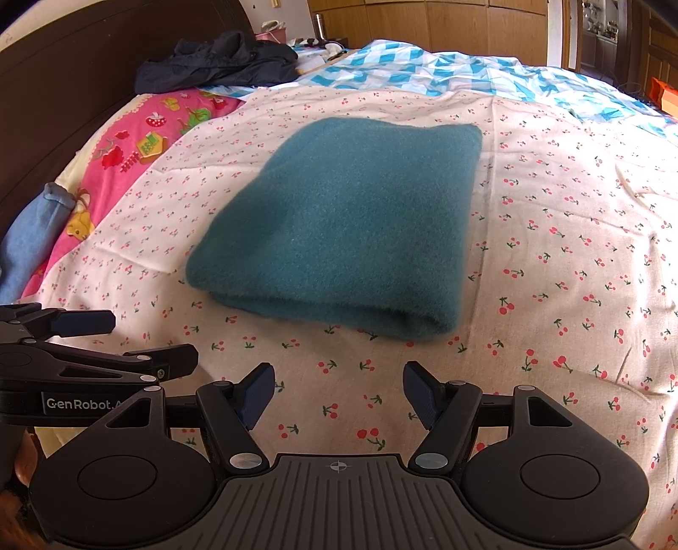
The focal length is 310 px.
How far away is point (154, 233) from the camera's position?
379mm

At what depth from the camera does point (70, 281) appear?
0.35 meters

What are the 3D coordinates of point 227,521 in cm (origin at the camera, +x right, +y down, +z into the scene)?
(-1.8, 3.7, 3.9)

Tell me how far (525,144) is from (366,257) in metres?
0.37

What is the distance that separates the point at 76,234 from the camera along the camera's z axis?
0.39 m

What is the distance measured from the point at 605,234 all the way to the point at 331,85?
0.69 metres

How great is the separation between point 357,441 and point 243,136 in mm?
532

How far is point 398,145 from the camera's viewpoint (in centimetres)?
28.5

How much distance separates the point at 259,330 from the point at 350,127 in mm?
243

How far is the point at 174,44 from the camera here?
29.03 inches

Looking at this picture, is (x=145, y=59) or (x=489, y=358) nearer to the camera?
(x=489, y=358)

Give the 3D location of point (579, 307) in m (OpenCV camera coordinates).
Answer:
(0.196, 0.013, 0.204)

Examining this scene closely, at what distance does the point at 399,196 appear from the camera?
0.23 meters

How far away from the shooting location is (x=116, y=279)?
330 millimetres

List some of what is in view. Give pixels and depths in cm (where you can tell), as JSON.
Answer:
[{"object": "cherry-print sheet", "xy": [551, 262], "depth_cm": 23.8}, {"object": "light blue garment", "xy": [34, 246]}]

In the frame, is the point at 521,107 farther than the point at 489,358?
Yes

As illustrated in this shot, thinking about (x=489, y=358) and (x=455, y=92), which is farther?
(x=455, y=92)

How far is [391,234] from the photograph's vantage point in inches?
8.25
